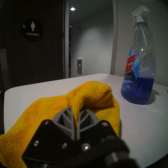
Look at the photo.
depth reading for the table at column 132, row 117	0.16 m
depth reading for the surface at column 105, row 73	2.67 m
depth reading for the surface at column 94, row 53	2.82 m
depth reading for the surface at column 92, row 46	2.86 m
depth reading for the surface at column 4, row 112	0.14 m
depth reading for the surface at column 80, row 66	3.48 m
